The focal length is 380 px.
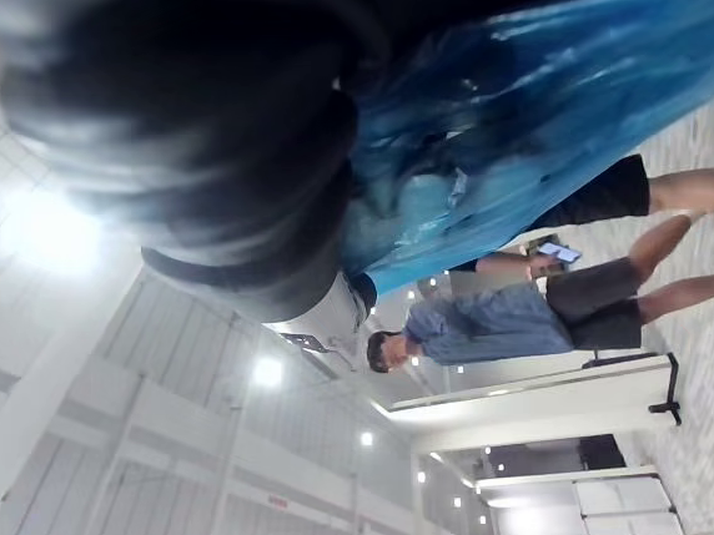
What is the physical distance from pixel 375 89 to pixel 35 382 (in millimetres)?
2248

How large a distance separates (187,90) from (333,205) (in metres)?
0.028

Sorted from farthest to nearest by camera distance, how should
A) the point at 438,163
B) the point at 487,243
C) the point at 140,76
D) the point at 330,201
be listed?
the point at 487,243 > the point at 438,163 > the point at 330,201 > the point at 140,76

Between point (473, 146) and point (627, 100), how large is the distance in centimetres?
6.0

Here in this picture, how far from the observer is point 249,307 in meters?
0.071

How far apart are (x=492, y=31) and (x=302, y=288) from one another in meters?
0.057

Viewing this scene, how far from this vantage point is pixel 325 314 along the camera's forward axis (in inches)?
3.37

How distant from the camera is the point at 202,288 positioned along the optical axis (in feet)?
0.217

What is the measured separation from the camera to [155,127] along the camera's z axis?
1.60 inches

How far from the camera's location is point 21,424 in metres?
1.600

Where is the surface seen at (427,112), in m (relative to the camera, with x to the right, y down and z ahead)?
(0.014, -0.032, 0.079)

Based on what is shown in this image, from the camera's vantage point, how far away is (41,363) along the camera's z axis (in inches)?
67.73

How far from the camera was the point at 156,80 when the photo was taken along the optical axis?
3.8 cm

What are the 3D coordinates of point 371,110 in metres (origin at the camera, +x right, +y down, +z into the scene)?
(0.003, -0.030, 0.074)

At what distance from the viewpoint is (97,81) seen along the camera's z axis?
0.038m

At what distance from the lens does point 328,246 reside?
0.065 m

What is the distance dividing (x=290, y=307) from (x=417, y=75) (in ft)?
0.162

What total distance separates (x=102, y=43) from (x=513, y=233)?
0.451 ft

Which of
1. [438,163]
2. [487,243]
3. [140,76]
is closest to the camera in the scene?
[140,76]

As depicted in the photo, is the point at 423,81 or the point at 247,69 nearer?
the point at 247,69

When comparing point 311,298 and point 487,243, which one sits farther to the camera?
point 487,243

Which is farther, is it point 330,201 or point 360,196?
point 360,196

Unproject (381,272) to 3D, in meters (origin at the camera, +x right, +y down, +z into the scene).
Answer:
(0.007, 0.001, 0.113)
